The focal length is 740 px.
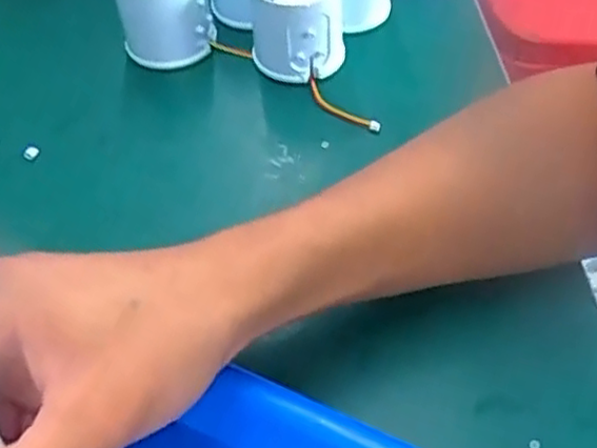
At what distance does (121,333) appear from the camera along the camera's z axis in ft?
0.754

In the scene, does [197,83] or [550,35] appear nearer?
[197,83]

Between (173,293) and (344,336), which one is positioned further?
(344,336)

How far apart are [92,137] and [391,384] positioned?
218 millimetres

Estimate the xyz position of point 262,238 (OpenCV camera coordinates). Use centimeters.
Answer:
(-1.3, 0.5, 26.7)

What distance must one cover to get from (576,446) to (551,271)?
0.250 ft

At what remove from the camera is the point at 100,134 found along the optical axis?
0.416m

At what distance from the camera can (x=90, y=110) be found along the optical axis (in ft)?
1.397

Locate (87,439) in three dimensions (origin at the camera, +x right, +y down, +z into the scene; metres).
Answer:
(-0.060, 0.062, 0.219)

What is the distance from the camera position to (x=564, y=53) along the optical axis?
0.862 metres

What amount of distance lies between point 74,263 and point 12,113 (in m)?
0.227

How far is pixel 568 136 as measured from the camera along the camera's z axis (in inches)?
12.45

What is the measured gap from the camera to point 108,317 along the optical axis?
231mm

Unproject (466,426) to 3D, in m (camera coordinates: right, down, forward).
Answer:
(0.068, 0.081, 0.294)

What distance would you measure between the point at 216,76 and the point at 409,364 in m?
0.226

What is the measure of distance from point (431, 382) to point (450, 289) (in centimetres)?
4.0

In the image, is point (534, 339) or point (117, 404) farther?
point (534, 339)

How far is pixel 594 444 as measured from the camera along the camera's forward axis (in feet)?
0.932

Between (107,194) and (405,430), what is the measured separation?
0.670ft

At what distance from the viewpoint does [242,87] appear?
0.442 metres

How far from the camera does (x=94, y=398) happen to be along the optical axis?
8.75 inches

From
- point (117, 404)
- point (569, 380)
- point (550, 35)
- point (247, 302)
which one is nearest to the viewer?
point (117, 404)

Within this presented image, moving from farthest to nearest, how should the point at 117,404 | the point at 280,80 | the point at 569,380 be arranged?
the point at 280,80 > the point at 569,380 > the point at 117,404
